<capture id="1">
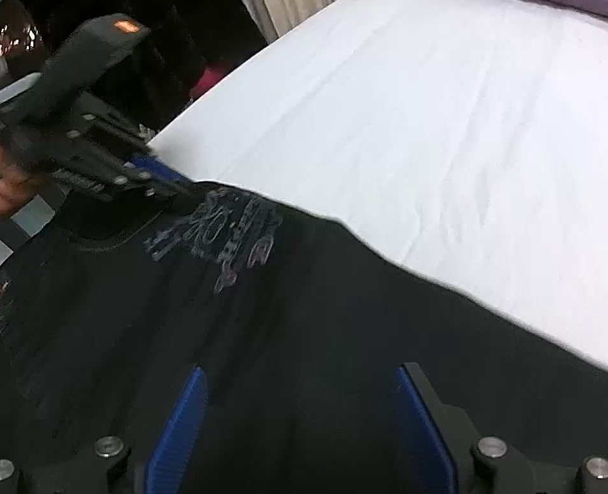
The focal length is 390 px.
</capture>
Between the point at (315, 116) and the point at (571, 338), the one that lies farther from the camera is the point at (315, 116).
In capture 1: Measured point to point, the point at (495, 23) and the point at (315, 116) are 10.0 inches apart.
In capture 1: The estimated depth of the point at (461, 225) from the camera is 8.4 inches.
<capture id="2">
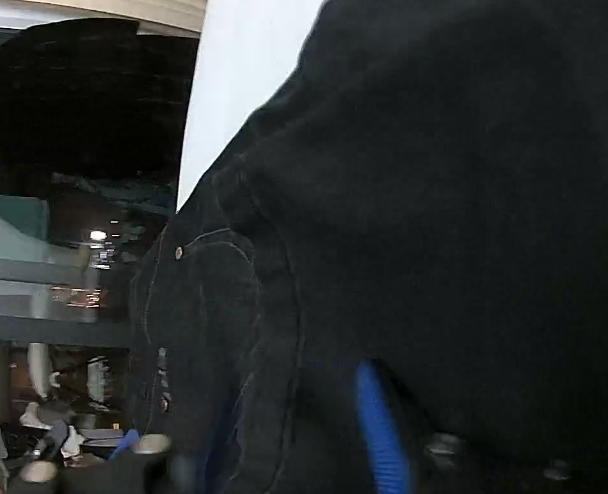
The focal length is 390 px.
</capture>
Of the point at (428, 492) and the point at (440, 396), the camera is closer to the point at (428, 492).
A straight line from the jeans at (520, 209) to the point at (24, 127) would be 48.7 inches long.
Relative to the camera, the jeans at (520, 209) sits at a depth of 3.5 inches.
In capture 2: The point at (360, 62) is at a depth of 5.4 inches.
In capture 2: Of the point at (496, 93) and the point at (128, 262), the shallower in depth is the point at (496, 93).
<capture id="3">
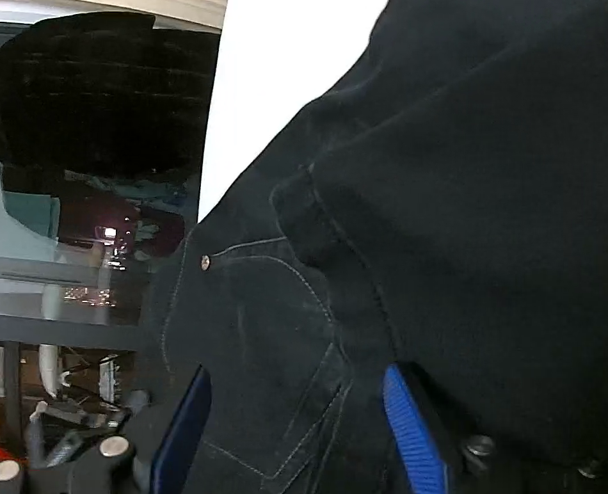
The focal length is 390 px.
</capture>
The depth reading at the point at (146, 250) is 87.8 inches.
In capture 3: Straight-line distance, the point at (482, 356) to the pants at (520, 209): 1.7 inches.
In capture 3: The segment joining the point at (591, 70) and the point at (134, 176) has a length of 45.1 inches.
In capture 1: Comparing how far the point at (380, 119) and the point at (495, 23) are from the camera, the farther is the point at (495, 23).
